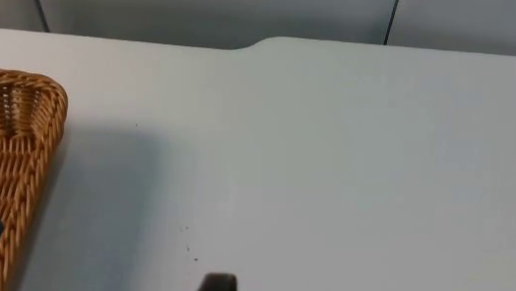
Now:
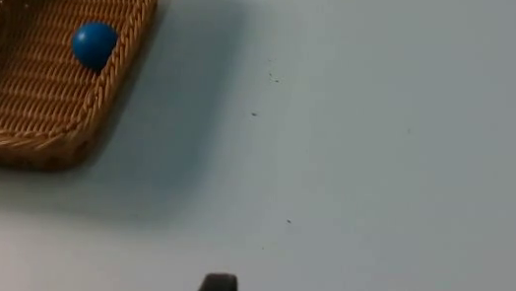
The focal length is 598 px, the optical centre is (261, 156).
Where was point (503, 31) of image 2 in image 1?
[443, 176]
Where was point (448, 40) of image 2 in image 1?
[385, 192]
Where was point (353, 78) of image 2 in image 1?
[281, 250]
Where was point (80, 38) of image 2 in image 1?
out of view
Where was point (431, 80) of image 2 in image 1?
[368, 251]
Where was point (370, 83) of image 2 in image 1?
[301, 257]
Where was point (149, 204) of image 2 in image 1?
out of view
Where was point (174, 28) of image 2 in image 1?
[74, 181]
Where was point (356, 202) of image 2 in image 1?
out of view
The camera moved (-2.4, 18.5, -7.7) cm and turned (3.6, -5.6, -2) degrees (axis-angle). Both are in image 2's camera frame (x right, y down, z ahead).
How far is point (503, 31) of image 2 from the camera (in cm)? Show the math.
Match in image 1: (443, 176)
Lens distortion: small
Corrected for the turn = (443, 176) rotated by (-3.6, 5.6, 2) degrees = (509, 223)
Parallax in y = 223 - 31 = 192 px
Pixels from centre = 223 - 156 = 67 px
Depth = (focal length * move down - pixels from centre * move ahead) / parallax = (598 * 18.5 - 67 * (-7.7)) / 192 = (11063 - (-515.9)) / 192 = 11578.9 / 192 = 60.3 cm
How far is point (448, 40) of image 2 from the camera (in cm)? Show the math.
Match in image 1: (385, 192)
Lens distortion: small
Corrected for the turn = (385, 192) rotated by (-3.6, 5.6, 2) degrees = (446, 237)
Parallax in y = 237 - 40 = 197 px
Pixels from centre = 237 - 156 = 81 px
Depth = (focal length * move down - pixels from centre * move ahead) / parallax = (598 * 18.5 - 81 * (-7.7)) / 197 = (11063 - (-623.7)) / 197 = 11686.7 / 197 = 59.3 cm
